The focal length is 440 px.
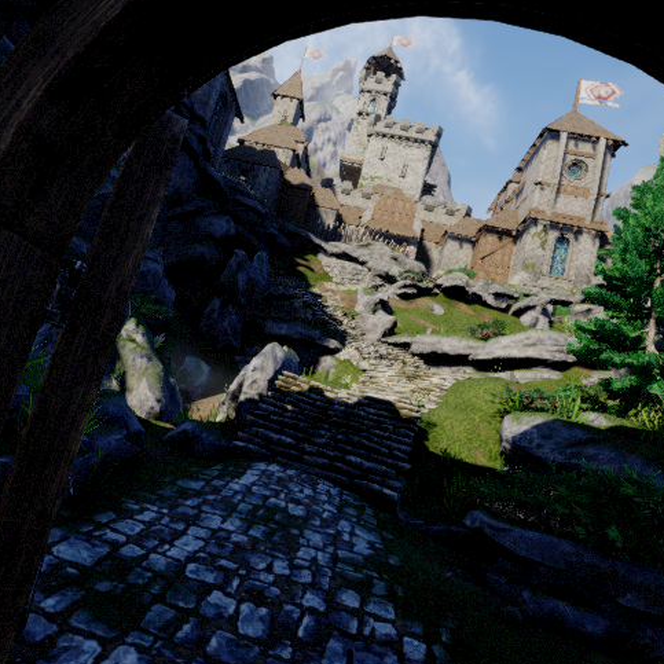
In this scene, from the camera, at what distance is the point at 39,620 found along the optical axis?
280 centimetres

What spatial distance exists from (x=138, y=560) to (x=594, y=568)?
17.7 ft

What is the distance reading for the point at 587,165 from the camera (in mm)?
42331

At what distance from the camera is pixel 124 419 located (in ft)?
23.4

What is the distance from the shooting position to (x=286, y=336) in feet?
73.7

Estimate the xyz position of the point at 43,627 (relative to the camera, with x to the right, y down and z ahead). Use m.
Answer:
(-1.94, 1.98, 2.76)

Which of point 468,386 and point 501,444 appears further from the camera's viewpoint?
point 468,386

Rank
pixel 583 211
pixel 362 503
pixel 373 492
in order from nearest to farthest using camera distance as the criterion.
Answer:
1. pixel 362 503
2. pixel 373 492
3. pixel 583 211

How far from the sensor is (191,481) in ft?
21.8

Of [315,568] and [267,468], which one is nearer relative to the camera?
[315,568]

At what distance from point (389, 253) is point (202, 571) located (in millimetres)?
36558

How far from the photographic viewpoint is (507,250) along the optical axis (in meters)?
44.0

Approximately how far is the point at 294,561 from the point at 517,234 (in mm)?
45062

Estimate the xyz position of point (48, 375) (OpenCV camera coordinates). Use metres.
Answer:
(-1.07, 0.16, 1.57)

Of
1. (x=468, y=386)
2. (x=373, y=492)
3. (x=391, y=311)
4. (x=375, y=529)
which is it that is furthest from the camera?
(x=391, y=311)

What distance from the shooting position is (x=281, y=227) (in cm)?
3727

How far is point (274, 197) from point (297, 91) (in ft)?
75.3

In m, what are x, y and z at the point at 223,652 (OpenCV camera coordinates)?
(-0.82, 2.40, 3.19)

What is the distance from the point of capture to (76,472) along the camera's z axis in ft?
14.6

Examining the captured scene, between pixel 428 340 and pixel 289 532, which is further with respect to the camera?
pixel 428 340

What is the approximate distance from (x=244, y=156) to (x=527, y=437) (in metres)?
40.6

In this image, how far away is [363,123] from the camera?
76.1 metres

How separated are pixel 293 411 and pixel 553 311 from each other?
2986 cm
